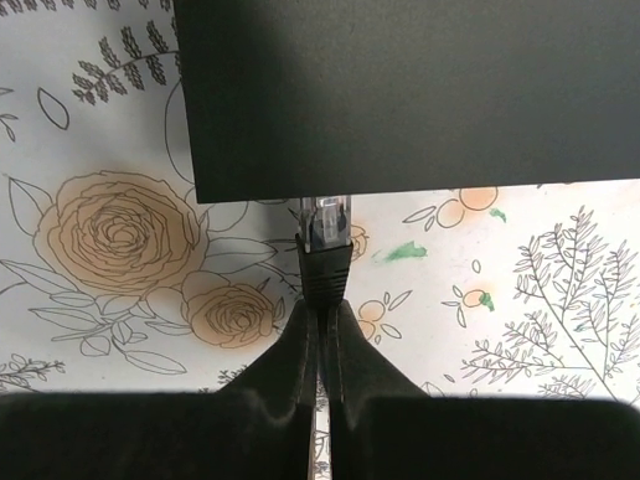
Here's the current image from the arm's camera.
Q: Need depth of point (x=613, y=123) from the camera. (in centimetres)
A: 10.2 centimetres
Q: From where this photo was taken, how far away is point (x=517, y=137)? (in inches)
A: 4.0 inches
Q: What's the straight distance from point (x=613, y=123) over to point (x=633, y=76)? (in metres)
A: 0.010 metres
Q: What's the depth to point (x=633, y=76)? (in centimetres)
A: 9.7 centimetres
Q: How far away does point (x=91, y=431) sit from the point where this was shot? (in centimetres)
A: 3.3 centimetres
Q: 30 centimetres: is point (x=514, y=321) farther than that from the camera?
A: No
